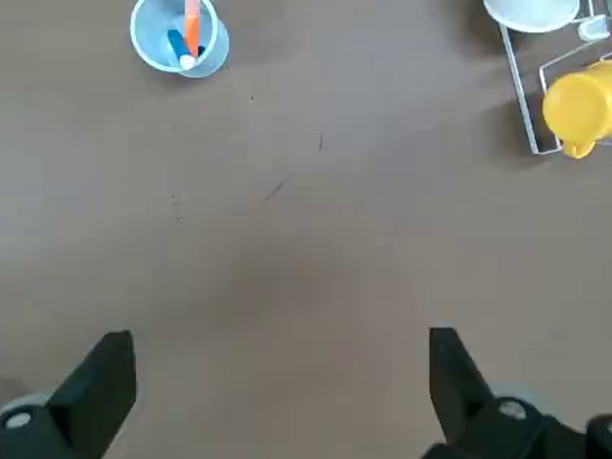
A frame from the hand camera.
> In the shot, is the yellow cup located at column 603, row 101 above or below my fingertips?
above
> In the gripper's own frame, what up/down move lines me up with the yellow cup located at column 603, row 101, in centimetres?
6.9 cm up
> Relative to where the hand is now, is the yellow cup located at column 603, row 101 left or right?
right
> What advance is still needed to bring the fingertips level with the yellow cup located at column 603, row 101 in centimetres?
28.9 cm
